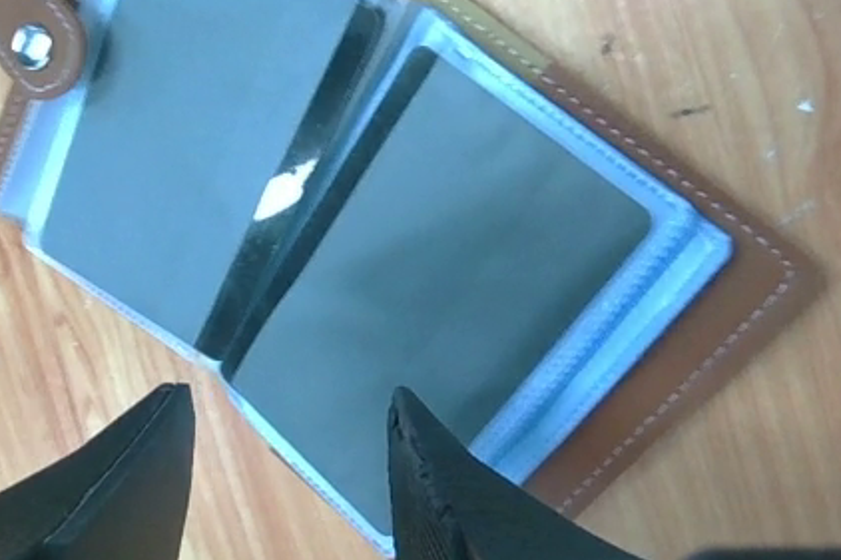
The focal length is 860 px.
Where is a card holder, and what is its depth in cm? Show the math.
Pixel: (303, 162)
Opposite edges: (198, 360), (491, 16)
Span in the image = √((491 − 198)² + (360 − 16)²) = 452 px
Physical span ≈ 9.7 cm
Distance = focal length × physical span ÷ span in the image = 860 × 9.7 ÷ 452 = 18.5 cm
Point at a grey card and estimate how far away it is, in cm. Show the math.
Pixel: (481, 238)
Opposite edges: (327, 230), (522, 377)
Span in the image = √((522 − 327)² + (377 − 230)²) = 244 px
Physical span ≈ 4.8 cm
Distance = focal length × physical span ÷ span in the image = 860 × 4.8 ÷ 244 = 16.9 cm
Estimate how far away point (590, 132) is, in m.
0.148
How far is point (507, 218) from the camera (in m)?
0.155
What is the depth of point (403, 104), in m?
0.161
